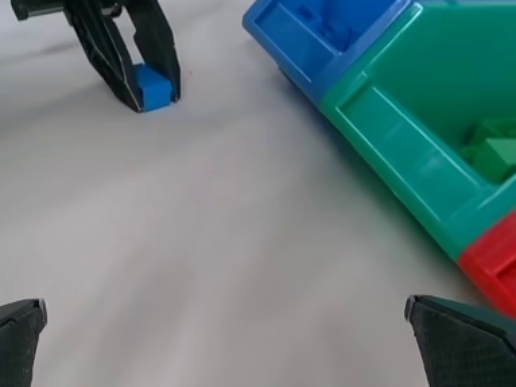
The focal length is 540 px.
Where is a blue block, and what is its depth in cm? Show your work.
Pixel: (155, 88)
Edge pixels: (151, 69), (159, 109)
Span in pixels = √((159 − 151)² + (109 − 69)²) = 41 px
True span ≈ 2.4 cm
Distance = focal length × true span ÷ span in pixels = 540 × 2.4 ÷ 41 = 31.6 cm
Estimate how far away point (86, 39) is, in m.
0.310
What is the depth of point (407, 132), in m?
0.237
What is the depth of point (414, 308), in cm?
10.1
